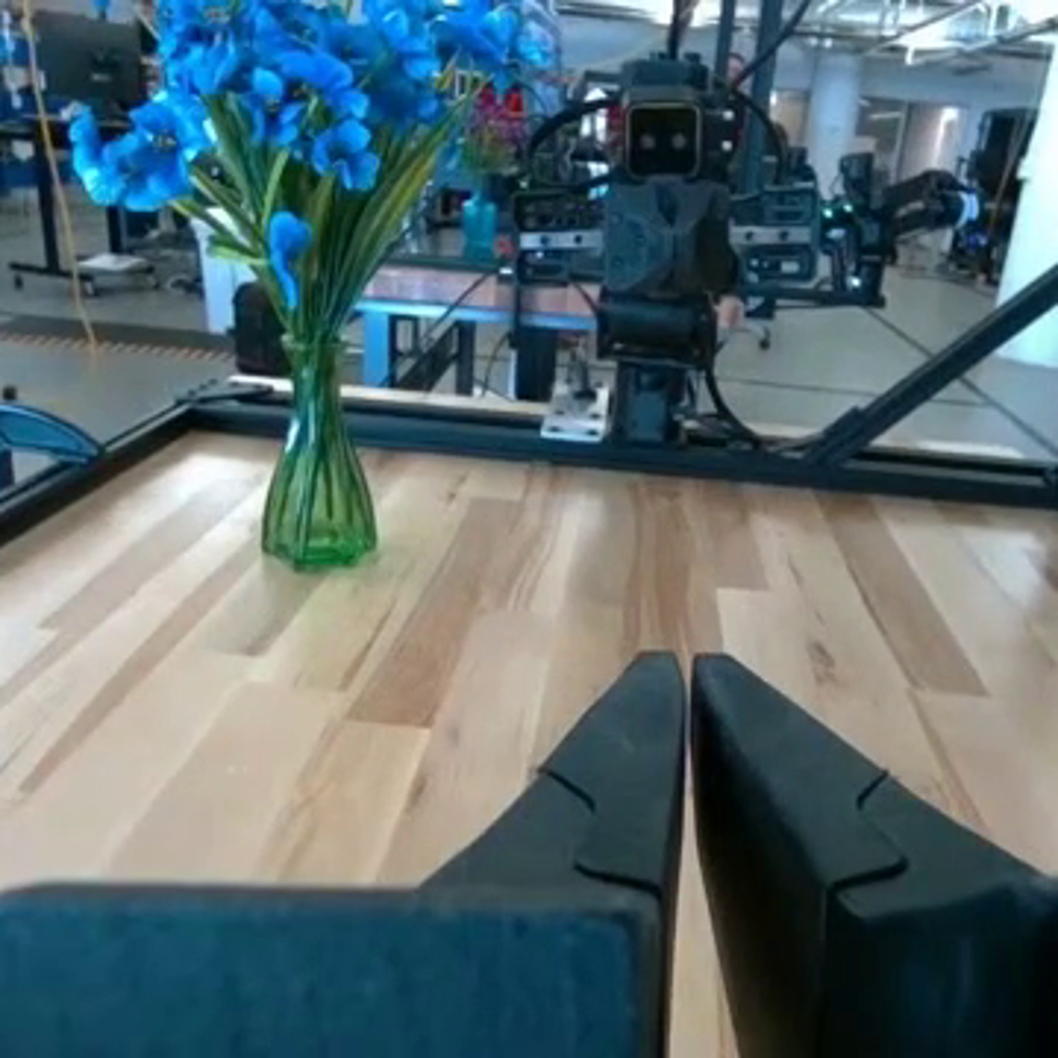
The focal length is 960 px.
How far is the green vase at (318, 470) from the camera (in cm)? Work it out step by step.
Real size ≈ 13.0 cm
Edges: (318, 348), (318, 568)
Size in the image = 568 - 348 = 220 px
Distance from the camera = focal length × real size / size in the image = 960 × 13.0 / 220 = 56.7 cm
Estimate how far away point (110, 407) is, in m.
3.790
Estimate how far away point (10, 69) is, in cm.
450.6
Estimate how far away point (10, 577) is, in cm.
52.2
